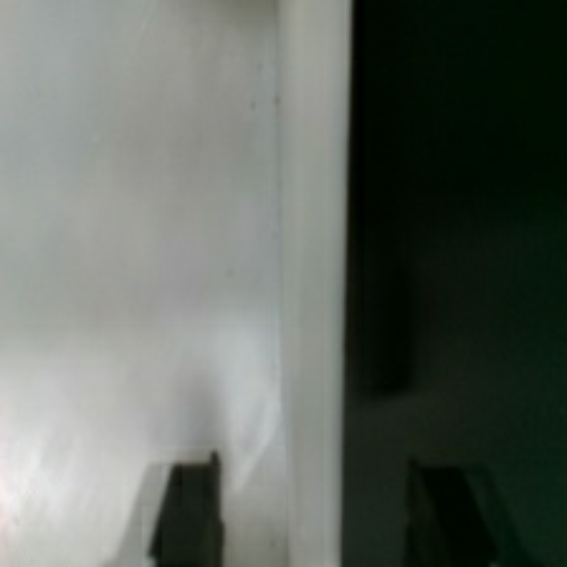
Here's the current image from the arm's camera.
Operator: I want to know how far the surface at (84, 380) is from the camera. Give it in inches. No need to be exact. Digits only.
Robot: 4
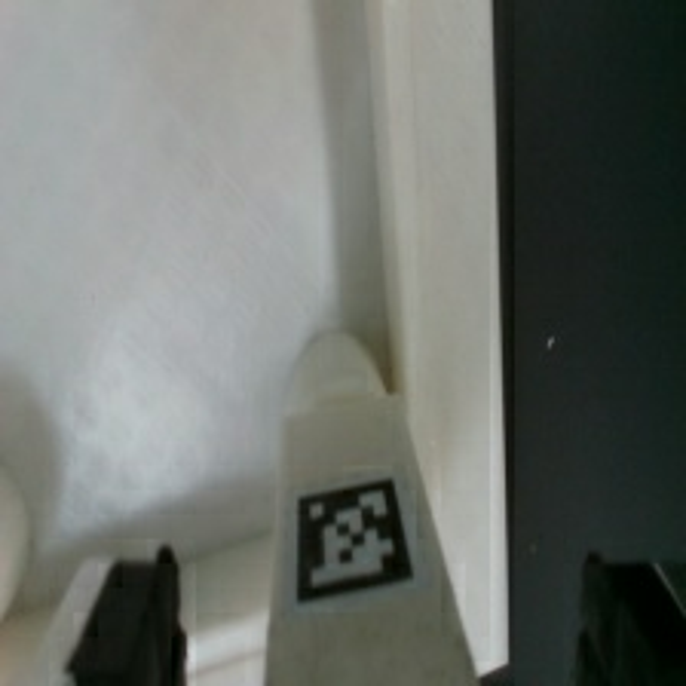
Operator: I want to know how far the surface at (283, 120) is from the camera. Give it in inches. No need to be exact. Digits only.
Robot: 5
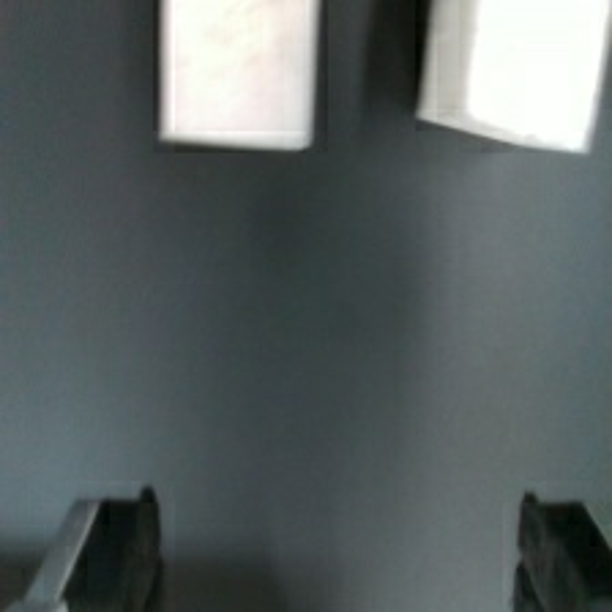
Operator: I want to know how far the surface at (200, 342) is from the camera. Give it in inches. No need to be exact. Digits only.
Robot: 5
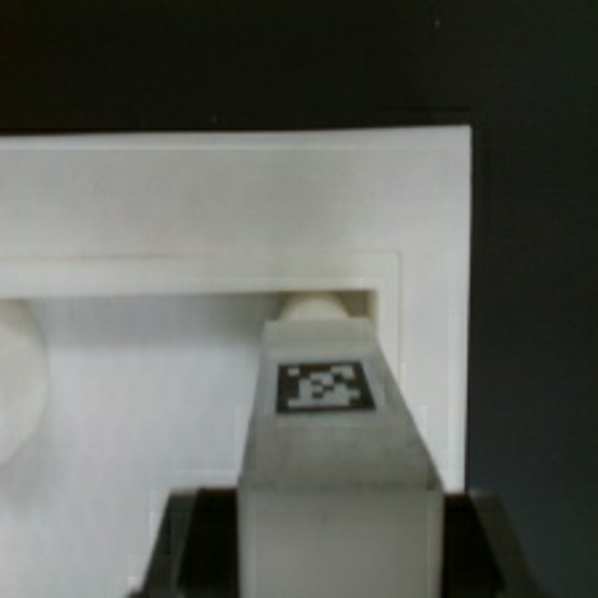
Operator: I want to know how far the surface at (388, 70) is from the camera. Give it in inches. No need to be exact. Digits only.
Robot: 6
